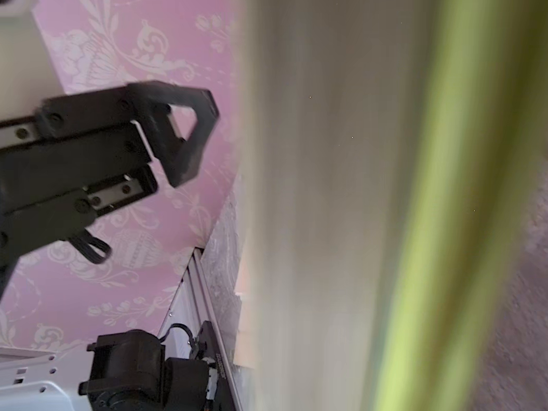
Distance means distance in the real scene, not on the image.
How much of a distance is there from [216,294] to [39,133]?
0.411 metres

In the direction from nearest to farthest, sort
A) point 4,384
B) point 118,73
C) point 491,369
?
point 491,369 < point 4,384 < point 118,73

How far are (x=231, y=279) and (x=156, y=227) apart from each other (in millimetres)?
245

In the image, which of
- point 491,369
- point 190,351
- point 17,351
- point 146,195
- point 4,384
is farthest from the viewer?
point 17,351

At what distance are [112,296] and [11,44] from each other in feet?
2.028

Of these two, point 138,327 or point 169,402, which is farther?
point 138,327

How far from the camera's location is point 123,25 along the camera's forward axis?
0.592 m

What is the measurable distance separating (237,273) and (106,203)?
32.4 cm

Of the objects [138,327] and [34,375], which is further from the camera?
[138,327]

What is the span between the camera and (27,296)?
0.689 m

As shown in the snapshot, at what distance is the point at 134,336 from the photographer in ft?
1.461

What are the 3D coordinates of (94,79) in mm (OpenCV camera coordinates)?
(-283, -187, 605)

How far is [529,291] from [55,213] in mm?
267

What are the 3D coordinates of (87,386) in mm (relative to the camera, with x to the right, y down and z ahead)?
(-199, 184, 398)

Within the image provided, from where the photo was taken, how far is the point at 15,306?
2.261 feet

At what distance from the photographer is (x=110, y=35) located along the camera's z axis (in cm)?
59.2

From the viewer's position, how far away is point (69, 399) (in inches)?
15.48

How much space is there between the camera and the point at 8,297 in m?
0.678

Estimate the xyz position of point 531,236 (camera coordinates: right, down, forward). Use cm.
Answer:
(15.3, 1.7, 19.1)

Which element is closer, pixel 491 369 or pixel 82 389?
pixel 491 369

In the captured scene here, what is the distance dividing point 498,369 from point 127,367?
382 millimetres

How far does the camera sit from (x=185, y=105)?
0.207 metres

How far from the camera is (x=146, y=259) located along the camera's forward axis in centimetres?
73.4
